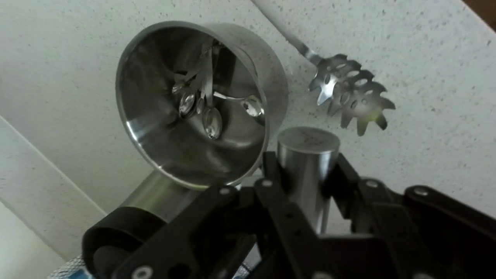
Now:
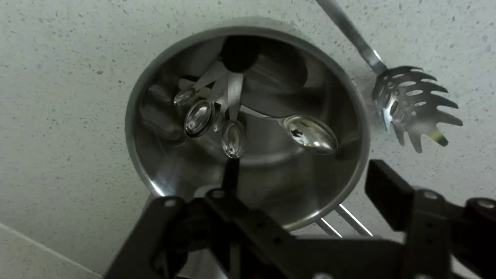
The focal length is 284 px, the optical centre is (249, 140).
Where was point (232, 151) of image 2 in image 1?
[212, 133]
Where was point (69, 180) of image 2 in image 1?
[117, 155]
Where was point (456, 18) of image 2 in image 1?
[386, 11]
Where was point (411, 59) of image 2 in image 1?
[353, 51]
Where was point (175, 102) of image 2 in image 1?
[172, 91]
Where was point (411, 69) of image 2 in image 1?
[347, 57]
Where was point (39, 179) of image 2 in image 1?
[100, 153]
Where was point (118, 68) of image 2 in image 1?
hidden
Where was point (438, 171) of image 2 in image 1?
[407, 163]
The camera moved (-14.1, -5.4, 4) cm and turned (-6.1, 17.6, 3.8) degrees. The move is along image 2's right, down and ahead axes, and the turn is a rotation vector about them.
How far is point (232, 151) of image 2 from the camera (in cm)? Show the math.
Same point in image 1: (212, 133)
Lens distortion: small
Corrected for the turn = (212, 133) rotated by (6.1, -17.6, -3.8) degrees = (114, 106)
Shift in x = 114 - 232 = -118 px
Pixels from centre = 114 - 249 = -135 px
Depth = (focal length * move right - pixels from centre * move ahead) / shift = (284 * (-14.1) - (-135) * 4) / (-118) = (-4004.4 - (-540)) / (-118) = -3464.4 / (-118) = 29.4 cm
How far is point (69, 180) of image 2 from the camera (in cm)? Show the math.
Same point in image 1: (117, 155)
Lens distortion: small
Corrected for the turn = (117, 155) rotated by (6.1, -17.6, -3.8) degrees = (-10, 139)
Shift in x = -10 - 69 = -79 px
Pixels from centre = -10 - 249 = -259 px
Depth = (focal length * move right - pixels from centre * move ahead) / shift = (284 * (-14.1) - (-259) * 4) / (-79) = (-4004.4 - (-1036)) / (-79) = -2968.4 / (-79) = 37.6 cm
